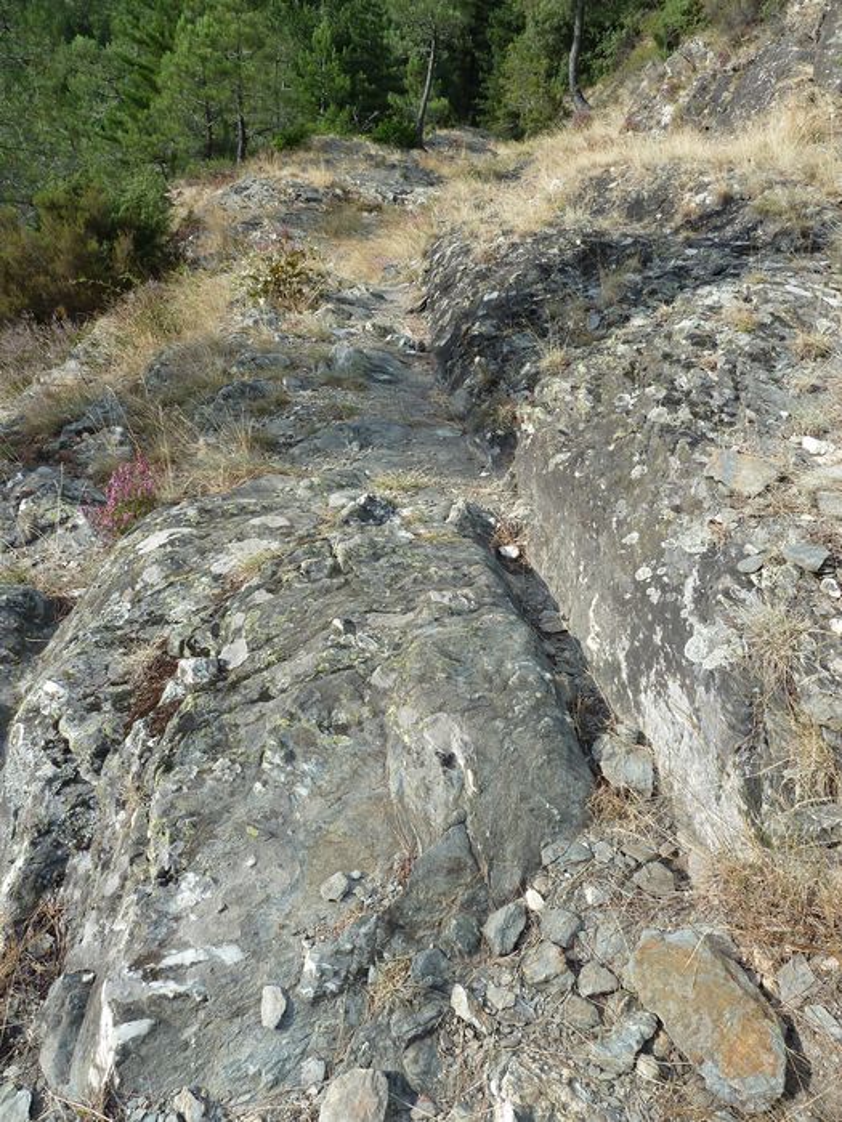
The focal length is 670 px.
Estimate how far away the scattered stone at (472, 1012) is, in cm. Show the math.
Endpoints: (451, 989), (485, 1035)
Real size ≈ 17.9 cm
Size in pixels = √((485 − 451)² + (1035 − 989)²) = 57 px
Depth = focal length × real size / size in pixels = 670 × 17.9 / 57 = 210.4 cm
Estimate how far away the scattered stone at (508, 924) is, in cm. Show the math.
Endpoints: (506, 904), (506, 956)
Real size ≈ 17.5 cm
Size in pixels = 956 − 904 = 52 px
Depth = focal length × real size / size in pixels = 670 × 17.5 / 52 = 225.5 cm
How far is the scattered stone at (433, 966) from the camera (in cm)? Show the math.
Endpoints: (430, 948), (430, 988)
Real size ≈ 13.3 cm
Size in pixels = 988 − 948 = 40 px
Depth = focal length × real size / size in pixels = 670 × 13.3 / 40 = 222.8 cm
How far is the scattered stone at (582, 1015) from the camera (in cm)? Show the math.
Endpoints: (563, 1013), (599, 1013)
Real size ≈ 11.1 cm
Size in pixels = 599 − 563 = 36 px
Depth = focal length × real size / size in pixels = 670 × 11.1 / 36 = 206.6 cm
